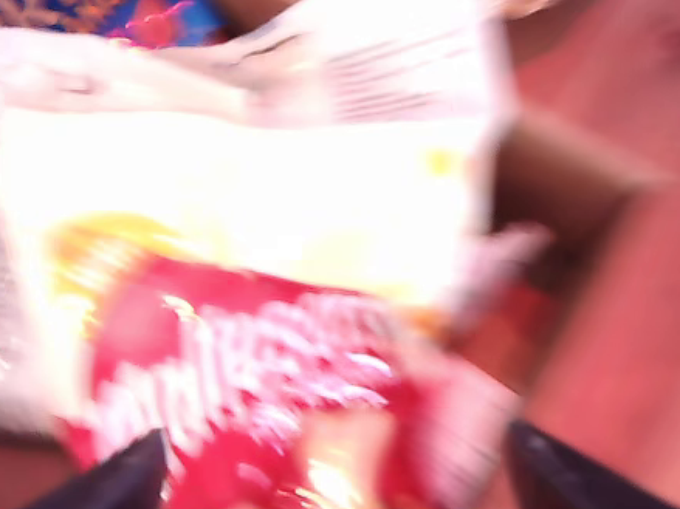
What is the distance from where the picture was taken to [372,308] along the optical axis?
0.20 metres

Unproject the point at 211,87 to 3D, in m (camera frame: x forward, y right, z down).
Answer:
(0.210, -0.038, -0.050)

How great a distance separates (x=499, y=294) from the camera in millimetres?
258

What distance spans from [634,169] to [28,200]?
0.17 metres

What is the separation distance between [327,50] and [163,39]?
0.234 feet

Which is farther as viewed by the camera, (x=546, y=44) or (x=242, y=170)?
(x=546, y=44)

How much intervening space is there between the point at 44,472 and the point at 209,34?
16.6 centimetres

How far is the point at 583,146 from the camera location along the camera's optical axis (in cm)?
20.9

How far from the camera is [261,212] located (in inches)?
7.90

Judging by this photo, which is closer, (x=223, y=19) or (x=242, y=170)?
(x=242, y=170)

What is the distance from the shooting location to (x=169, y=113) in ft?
0.66

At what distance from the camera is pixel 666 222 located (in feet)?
0.90

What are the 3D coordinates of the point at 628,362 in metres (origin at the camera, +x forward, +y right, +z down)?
(0.255, 0.103, 0.039)

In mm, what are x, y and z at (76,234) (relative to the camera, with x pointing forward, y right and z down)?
(197, -75, -6)

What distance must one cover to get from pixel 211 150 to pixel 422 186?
0.202ft

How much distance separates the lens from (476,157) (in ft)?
0.68

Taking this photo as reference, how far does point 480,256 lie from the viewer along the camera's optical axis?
0.757 ft

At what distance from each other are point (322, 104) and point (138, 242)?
0.07 metres

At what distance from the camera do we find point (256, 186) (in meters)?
0.20

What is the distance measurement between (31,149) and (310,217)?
0.08m
